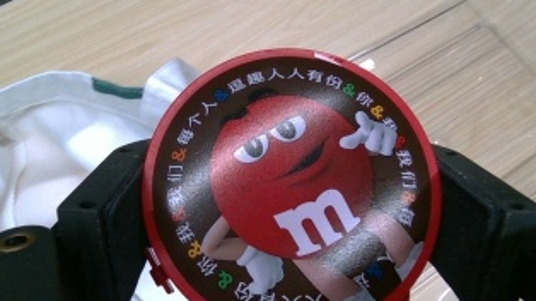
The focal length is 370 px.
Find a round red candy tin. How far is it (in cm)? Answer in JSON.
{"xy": [291, 192], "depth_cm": 6.8}
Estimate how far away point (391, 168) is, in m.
0.070
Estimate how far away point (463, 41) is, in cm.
34.6
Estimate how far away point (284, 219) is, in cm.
6.7
